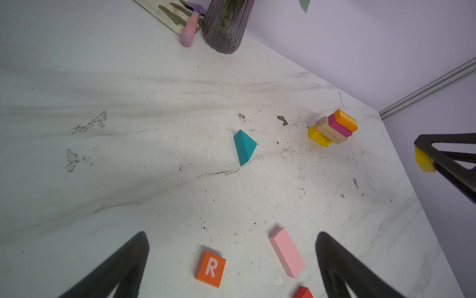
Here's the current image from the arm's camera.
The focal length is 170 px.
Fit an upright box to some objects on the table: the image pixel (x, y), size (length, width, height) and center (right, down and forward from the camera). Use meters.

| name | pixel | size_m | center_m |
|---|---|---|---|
| pink rectangular block | [292, 262] | [0.064, 0.030, 0.015] | [0.076, 0.154, 0.274] |
| teal triangular block | [245, 146] | [0.055, 0.026, 0.031] | [0.013, -0.002, 0.313] |

